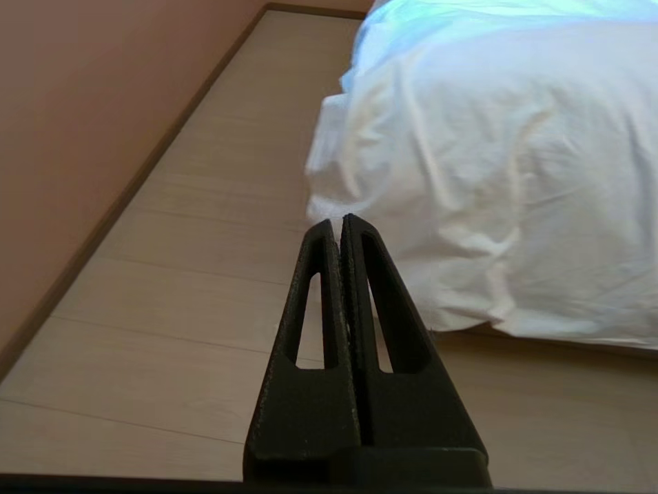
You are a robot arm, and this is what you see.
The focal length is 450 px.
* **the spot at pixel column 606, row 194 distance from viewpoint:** 66.1 centimeters
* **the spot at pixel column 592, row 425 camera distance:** 90.6 centimeters
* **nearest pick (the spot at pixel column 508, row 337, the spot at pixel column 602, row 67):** The spot at pixel column 602, row 67
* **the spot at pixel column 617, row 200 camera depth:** 66.2 centimeters
